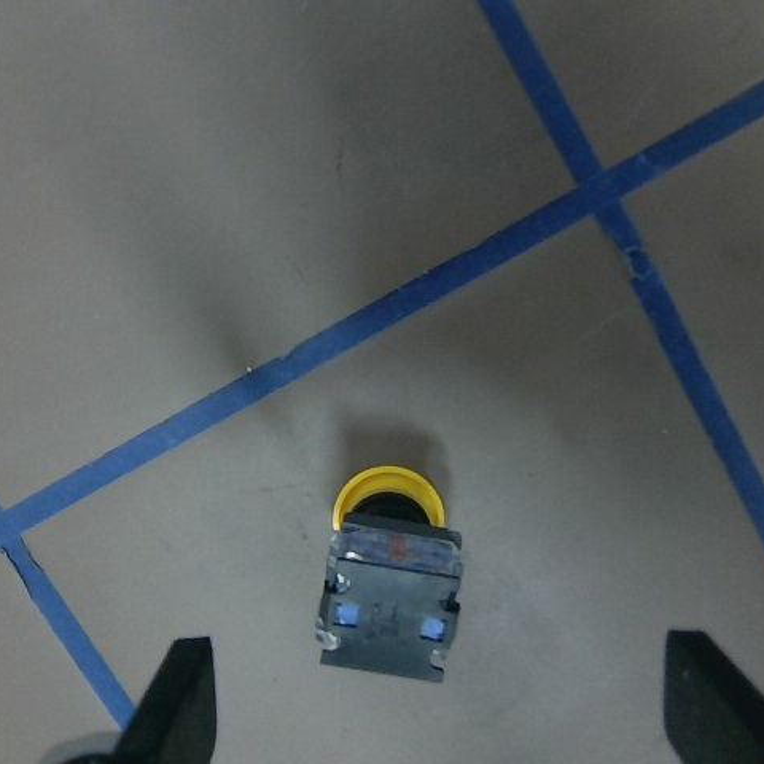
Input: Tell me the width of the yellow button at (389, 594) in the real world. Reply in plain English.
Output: Just about 3.6 centimetres.
